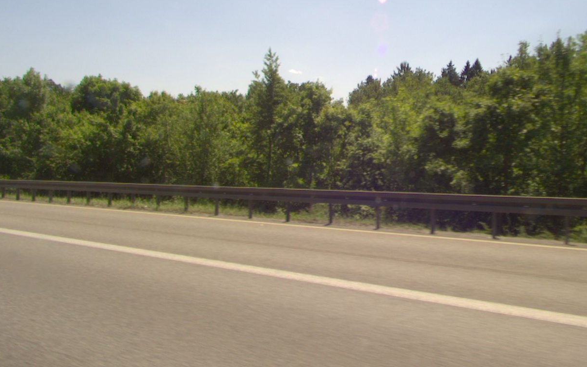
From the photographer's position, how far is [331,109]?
861 inches

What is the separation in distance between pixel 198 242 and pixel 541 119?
10800 millimetres

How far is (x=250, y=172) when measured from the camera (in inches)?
1109

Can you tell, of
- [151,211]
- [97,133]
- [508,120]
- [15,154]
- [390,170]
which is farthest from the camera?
[15,154]

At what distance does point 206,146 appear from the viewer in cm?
2386

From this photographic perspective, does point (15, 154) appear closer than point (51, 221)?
No

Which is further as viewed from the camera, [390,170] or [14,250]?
[390,170]

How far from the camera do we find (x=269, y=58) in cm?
2540

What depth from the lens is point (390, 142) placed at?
1717 cm

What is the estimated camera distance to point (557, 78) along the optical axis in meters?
12.6

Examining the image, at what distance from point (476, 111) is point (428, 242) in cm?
567

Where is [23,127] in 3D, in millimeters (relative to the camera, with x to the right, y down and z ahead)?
(-17761, -3704, 34637)

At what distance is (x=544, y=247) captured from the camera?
24.7ft

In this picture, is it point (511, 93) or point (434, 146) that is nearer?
point (511, 93)

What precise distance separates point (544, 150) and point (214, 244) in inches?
408

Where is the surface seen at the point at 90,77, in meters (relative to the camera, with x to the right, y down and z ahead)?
(-17.67, -9.11, 44.74)

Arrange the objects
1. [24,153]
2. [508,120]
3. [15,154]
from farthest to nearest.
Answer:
[24,153] > [15,154] > [508,120]

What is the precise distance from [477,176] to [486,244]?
8323 millimetres

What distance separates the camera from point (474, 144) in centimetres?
1288

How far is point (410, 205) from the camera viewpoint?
9.76 metres

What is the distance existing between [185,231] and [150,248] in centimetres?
188

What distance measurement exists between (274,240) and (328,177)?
1522 cm

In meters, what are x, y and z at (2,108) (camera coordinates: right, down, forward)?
(-21.97, -5.63, 39.78)
